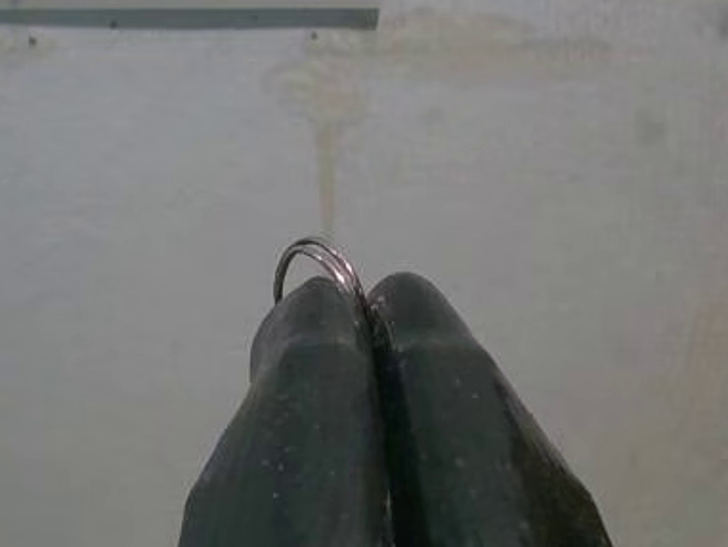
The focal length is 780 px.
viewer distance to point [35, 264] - 0.515 m
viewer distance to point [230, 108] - 0.447 m
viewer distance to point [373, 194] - 0.467 m
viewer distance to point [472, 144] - 0.448 m
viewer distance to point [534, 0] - 0.408 m
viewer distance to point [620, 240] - 0.471 m
